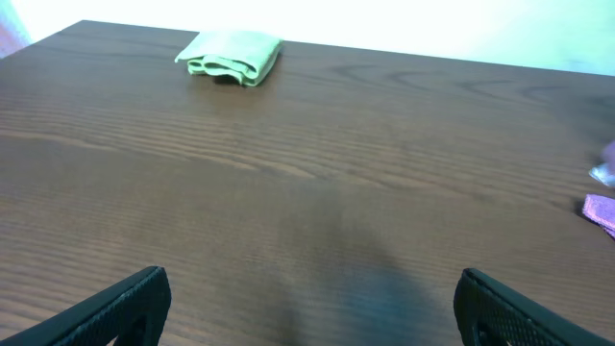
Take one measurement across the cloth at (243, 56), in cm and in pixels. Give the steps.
True size ≈ 13.1 cm
Endpoints: (188, 44), (273, 63)
Size in pixels = √((273 − 188)² + (63 − 44)²) = 87 px
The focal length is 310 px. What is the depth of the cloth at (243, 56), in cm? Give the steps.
Depth = focal length × true size / size in pixels = 310 × 13.1 / 87 = 46.7 cm
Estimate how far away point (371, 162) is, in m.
0.34
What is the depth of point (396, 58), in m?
0.55
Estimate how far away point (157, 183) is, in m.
0.31
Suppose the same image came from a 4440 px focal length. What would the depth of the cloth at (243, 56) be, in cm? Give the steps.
Depth = focal length × true size / size in pixels = 4440 × 13.1 / 87 = 668.6 cm
